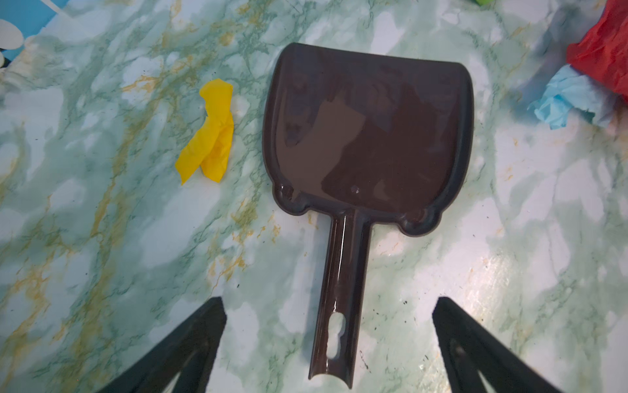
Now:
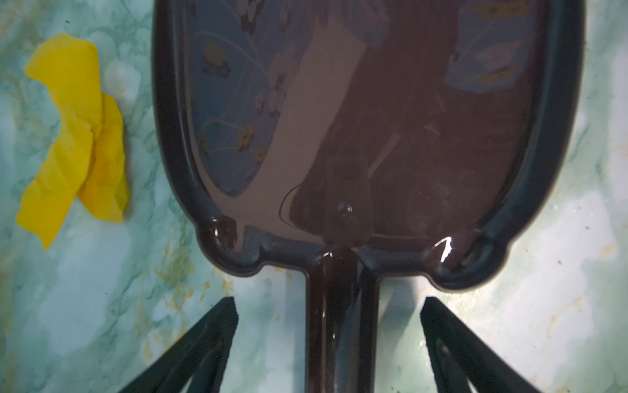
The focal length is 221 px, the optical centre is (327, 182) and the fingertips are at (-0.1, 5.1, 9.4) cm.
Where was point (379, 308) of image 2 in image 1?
[370, 248]
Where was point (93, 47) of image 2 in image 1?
[231, 87]
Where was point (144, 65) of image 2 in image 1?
[253, 99]
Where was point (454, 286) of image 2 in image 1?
[414, 233]
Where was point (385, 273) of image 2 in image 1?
[375, 222]
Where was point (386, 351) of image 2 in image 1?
[371, 283]
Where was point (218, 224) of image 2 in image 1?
[283, 188]
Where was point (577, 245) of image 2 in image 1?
[483, 226]
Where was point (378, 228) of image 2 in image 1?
[373, 200]
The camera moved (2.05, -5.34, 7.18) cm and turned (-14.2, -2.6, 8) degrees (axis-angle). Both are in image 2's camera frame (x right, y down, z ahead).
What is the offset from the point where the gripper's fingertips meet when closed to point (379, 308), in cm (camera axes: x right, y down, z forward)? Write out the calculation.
Same point in image 1: (370, 248)
Lens distortion: small
Corrected for the turn = (370, 248) rotated by (14.2, 2.6, -8) degrees = (383, 185)
Parallax in y = 185 - 308 = -123 px
Pixels from centre = 185 - 182 = 3 px
Depth = (focal length · move down - pixels from centre · move ahead) / parallax = (221 · (-5.34) - 3 · 7.18) / (-123) = (-1180.14 - 21.54) / (-123) = -1201.68 / (-123) = 9.8 cm
Right of the camera ≈ 2.3 cm
Down from the camera ≈ 5.2 cm
From the fingertips = (right, down, depth) - fingertips = (2.3, 5.2, 9.8) - (-0.1, 5.1, 9.4) = (2.4, 0.1, 0.4) cm
Between the fingers? maybe
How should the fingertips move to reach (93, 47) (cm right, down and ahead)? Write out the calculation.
Same point in image 1: (231, 87)
Lens distortion: small
Corrected for the turn = (231, 87) rotated by (14.2, 2.6, -8) degrees = (212, 33)
Parallax in x = 212 - 93 = 119 px
Pixels from centre = 212 - 327 = -115 px
Depth = (focal length · move right - pixels from centre · move ahead) / parallax = (221 · 2.05 - (-115) · 7.18) / 119 = (453.05 - (-825.7)) / 119 = 1278.75 / 119 = 10.7 cm
Right of the camera ≈ -11.5 cm
Down from the camera ≈ -6.1 cm
From the fingertips = (right, down, depth) - fingertips = (-11.5, -6.1, 10.7) - (-0.1, 5.1, 9.4) = (-11.4, -11.2, 1.3) cm
Between the fingers? no
